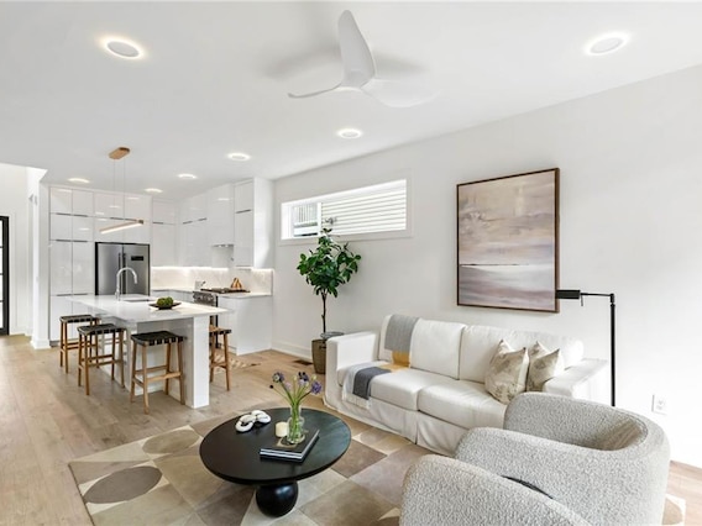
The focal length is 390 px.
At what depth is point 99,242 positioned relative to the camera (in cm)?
683

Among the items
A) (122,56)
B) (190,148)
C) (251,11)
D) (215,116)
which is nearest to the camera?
(251,11)

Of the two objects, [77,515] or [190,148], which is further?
[190,148]

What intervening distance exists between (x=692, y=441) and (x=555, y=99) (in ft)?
8.66

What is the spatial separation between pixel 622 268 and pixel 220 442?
302 centimetres

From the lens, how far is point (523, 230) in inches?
132

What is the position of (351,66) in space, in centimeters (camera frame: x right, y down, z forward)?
(0, -106, 211)

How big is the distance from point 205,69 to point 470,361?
2969 millimetres

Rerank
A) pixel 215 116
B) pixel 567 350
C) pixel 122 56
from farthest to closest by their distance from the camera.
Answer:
pixel 215 116 → pixel 567 350 → pixel 122 56

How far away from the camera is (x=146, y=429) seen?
3298 mm

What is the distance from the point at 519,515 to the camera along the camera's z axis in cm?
111

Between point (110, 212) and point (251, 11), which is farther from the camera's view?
point (110, 212)

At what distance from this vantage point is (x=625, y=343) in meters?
2.90

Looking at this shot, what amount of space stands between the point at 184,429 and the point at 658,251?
3902mm

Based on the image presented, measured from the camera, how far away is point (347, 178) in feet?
16.4

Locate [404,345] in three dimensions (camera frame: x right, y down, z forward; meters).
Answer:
(0.52, 0.79, 3.78)

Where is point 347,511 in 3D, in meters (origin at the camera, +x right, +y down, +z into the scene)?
(-0.02, 1.40, 2.21)

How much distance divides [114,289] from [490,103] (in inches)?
268

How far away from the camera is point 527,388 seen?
2707 mm

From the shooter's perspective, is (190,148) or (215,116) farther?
(190,148)

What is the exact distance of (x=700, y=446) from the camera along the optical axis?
2.62 meters

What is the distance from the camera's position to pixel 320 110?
10.9 ft

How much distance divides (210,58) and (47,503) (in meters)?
2.84
